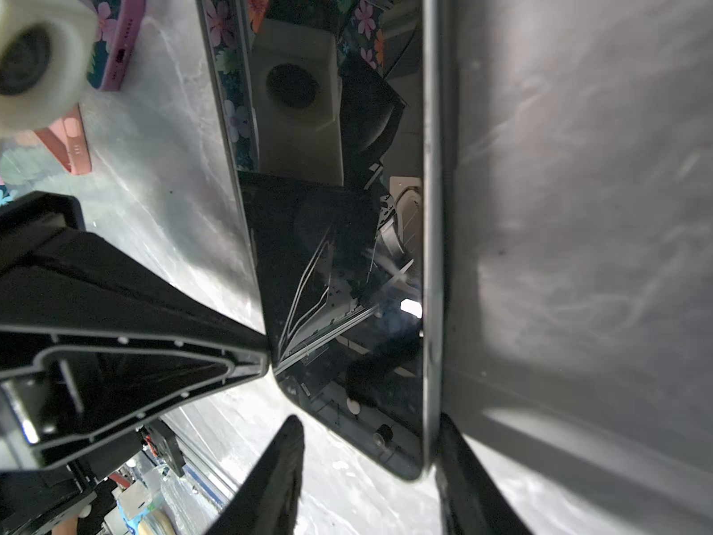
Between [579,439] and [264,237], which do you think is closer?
[579,439]

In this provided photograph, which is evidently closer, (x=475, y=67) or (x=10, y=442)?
(x=475, y=67)

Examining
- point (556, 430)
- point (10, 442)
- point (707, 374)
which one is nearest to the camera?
point (707, 374)

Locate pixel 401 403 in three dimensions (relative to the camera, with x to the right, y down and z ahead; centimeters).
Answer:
(1.4, 3.8, 9.1)

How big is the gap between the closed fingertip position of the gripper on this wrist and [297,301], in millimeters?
44

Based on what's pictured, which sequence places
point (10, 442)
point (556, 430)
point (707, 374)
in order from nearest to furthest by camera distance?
1. point (707, 374)
2. point (556, 430)
3. point (10, 442)

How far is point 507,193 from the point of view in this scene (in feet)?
0.207

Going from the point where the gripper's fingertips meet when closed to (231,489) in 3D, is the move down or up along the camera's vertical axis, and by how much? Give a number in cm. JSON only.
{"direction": "down", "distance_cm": 15.5}

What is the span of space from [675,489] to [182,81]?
18.6 cm

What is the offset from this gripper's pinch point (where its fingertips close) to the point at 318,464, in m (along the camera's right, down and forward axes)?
(-0.021, 0.053, 0.071)

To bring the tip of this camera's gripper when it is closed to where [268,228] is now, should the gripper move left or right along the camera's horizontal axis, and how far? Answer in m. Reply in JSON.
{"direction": "left", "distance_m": 0.030}

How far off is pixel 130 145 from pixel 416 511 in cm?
22.2

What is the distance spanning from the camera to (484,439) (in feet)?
0.301

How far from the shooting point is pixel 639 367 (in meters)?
0.061

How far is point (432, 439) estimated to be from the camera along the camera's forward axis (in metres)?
0.090

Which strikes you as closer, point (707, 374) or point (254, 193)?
point (707, 374)

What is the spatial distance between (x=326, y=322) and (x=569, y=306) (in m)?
0.067

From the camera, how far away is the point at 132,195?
18.8cm

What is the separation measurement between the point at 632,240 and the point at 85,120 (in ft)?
0.898

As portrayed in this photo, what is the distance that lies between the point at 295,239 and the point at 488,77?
2.60 inches

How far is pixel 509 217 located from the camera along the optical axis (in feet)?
0.213

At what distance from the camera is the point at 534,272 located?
66mm

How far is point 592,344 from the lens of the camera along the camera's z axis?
0.211ft

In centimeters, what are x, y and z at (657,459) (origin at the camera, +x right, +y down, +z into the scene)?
(6.6, 4.0, 6.5)

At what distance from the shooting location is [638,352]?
0.196 feet

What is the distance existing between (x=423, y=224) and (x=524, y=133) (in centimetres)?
2.6

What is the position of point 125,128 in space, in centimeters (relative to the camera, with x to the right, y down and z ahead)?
(-12.4, -7.0, 16.1)
